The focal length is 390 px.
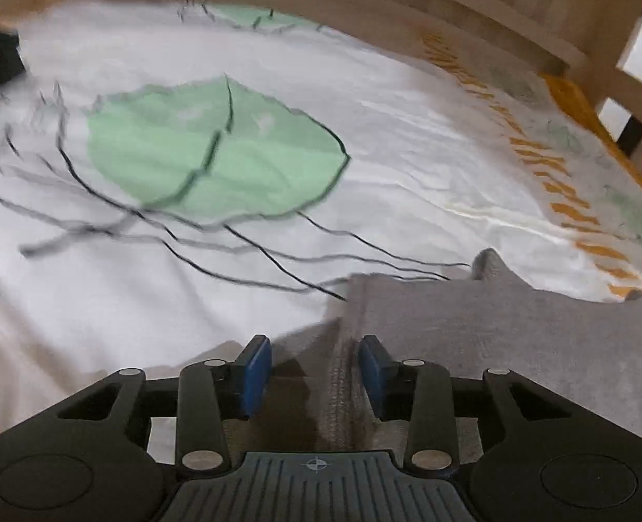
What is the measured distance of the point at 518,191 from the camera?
1.292 feet

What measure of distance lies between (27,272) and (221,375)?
131 millimetres

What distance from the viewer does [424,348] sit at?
0.532 feet

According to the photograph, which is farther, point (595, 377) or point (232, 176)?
point (232, 176)

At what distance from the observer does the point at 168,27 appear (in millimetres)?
459

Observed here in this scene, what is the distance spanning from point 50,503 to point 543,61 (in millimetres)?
1386

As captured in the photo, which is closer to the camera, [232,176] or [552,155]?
[232,176]

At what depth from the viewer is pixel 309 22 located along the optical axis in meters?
0.62

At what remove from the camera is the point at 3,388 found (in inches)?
4.37

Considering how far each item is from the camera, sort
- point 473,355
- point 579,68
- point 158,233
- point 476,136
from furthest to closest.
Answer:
point 579,68
point 476,136
point 158,233
point 473,355

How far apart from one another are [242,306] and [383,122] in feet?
1.02

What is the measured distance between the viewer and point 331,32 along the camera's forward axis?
0.60m

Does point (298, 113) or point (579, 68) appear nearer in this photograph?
point (298, 113)

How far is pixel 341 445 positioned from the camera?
0.422ft

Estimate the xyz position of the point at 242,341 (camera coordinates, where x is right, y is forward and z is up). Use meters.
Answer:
(-0.036, 0.171, -0.037)

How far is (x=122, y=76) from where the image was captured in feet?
1.12

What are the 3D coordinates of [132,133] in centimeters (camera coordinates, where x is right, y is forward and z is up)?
(-14.9, 26.9, 10.0)

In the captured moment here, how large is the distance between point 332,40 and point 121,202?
0.50 meters

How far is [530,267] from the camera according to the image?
0.29m

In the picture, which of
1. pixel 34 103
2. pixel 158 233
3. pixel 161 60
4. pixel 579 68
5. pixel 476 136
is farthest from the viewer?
pixel 579 68

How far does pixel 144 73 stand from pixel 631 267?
2.003 feet

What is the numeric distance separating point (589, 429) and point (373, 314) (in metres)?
0.12

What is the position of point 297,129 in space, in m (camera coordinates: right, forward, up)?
(-0.022, 0.349, 0.123)
